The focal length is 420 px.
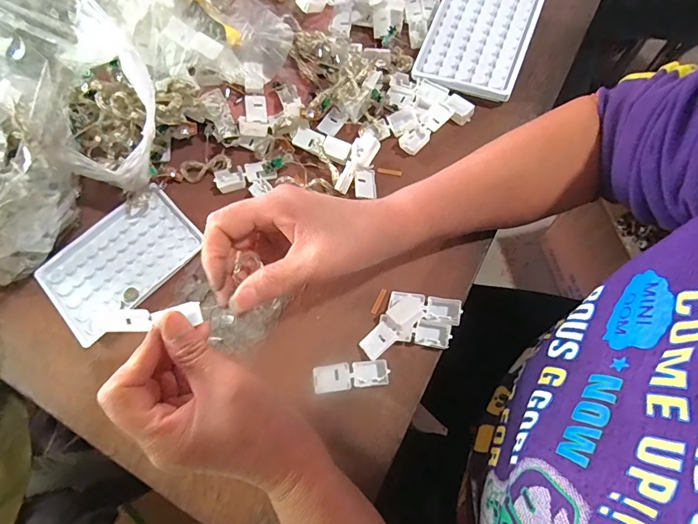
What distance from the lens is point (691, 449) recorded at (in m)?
0.18

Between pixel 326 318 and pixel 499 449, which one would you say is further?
pixel 326 318

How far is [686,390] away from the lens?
7.59 inches

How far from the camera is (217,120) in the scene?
39.6 cm

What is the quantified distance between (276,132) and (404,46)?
16.7 centimetres

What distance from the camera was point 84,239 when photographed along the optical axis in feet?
1.27

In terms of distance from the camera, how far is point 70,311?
14.18 inches

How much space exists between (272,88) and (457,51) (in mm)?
183

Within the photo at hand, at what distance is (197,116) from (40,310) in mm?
227

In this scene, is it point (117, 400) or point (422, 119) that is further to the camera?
point (422, 119)

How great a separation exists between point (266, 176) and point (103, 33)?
0.17 m

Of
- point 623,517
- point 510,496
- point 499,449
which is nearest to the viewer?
point 623,517

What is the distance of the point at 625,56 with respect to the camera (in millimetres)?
1247

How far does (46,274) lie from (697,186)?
49.3 cm

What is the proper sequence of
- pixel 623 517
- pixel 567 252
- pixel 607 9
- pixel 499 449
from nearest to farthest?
pixel 623 517 < pixel 499 449 < pixel 607 9 < pixel 567 252

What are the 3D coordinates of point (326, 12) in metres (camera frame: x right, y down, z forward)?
(-0.022, -0.245, 0.412)

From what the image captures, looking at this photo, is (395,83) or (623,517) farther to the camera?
(395,83)

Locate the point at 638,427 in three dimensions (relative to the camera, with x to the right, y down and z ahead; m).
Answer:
(0.145, 0.083, 0.209)

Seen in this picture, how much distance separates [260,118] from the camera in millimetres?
397

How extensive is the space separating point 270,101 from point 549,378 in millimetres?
335

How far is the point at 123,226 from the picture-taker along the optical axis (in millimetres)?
388

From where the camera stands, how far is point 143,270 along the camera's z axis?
0.37 metres

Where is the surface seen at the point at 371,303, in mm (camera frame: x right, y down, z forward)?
(18, 33, 340)
